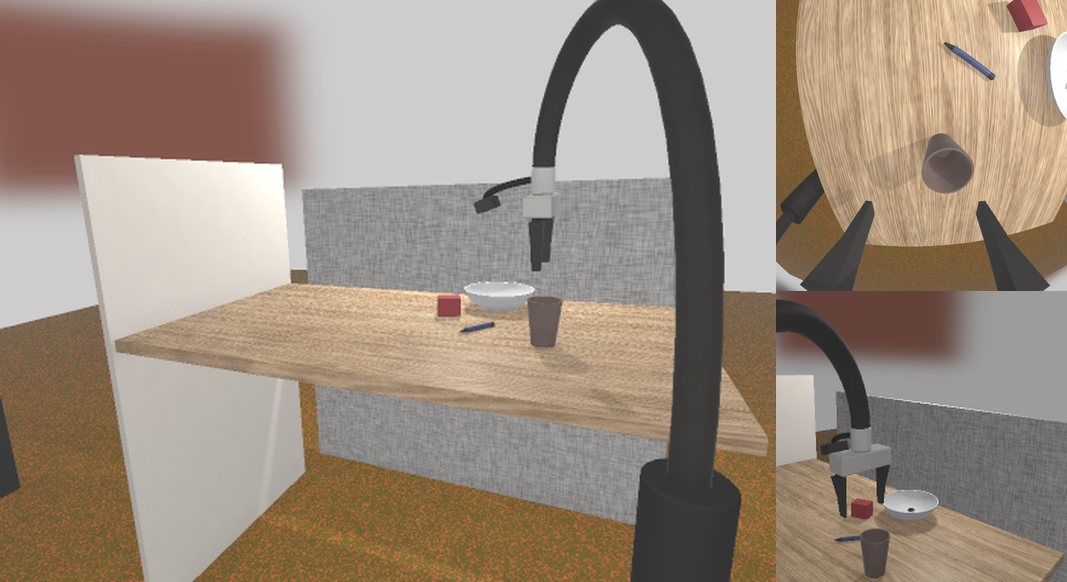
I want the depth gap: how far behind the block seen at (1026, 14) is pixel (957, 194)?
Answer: ~17.2 cm
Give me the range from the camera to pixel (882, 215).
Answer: ~36.3 cm
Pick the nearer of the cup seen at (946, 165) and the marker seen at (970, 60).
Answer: the marker
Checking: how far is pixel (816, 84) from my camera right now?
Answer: ~25.3 cm
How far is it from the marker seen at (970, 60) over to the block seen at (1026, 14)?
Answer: ~13.8 cm
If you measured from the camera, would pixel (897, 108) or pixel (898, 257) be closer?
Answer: pixel (897, 108)
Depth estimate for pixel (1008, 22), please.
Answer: ~20.8 cm
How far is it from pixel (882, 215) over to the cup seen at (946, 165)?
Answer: ~21.3 cm
